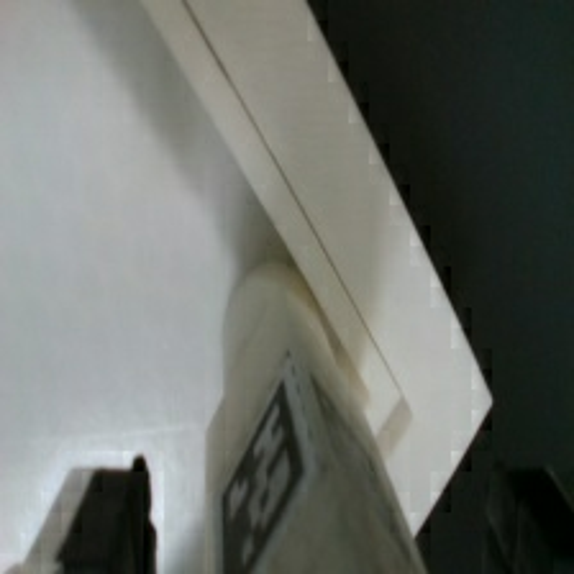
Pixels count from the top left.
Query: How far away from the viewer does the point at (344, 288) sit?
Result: Around 110 mm.
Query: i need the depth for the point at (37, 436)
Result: Around 127 mm.
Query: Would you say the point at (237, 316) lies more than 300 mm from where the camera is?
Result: No.
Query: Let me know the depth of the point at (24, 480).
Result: Around 129 mm.
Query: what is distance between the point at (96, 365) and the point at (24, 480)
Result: Around 32 mm.
